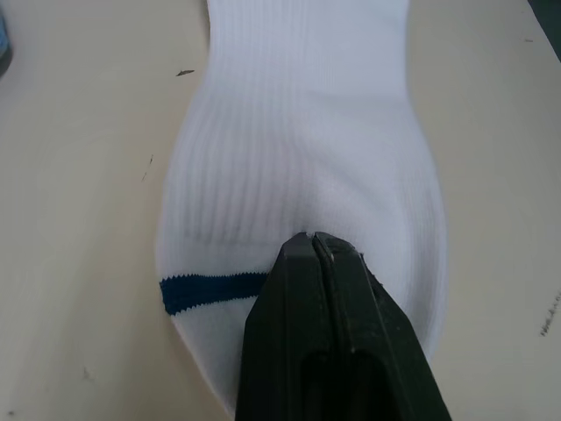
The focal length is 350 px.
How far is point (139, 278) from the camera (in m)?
0.10
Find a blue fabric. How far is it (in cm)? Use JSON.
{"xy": [186, 291], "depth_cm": 8.4}
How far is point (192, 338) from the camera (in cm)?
7.8
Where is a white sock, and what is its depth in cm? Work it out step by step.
Position in the image: (301, 138)
Endpoints: (163, 207), (442, 207)
Size in the image = 442 - 163 = 279 px
Physical size ≈ 8.3 cm
Depth = focal length × physical size / size in the image = 350 × 8.3 / 279 = 10.4 cm
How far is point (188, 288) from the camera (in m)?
0.09
